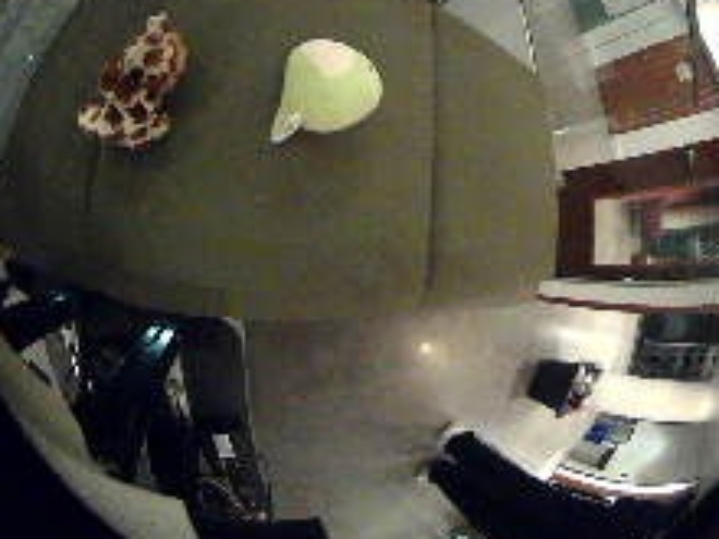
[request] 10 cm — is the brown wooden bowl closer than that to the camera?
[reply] I don't see a brown wooden bowl.
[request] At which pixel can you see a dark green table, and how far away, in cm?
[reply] (328,207), 35.4 cm
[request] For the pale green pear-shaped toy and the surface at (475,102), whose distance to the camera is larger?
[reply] The surface at (475,102) is further away.
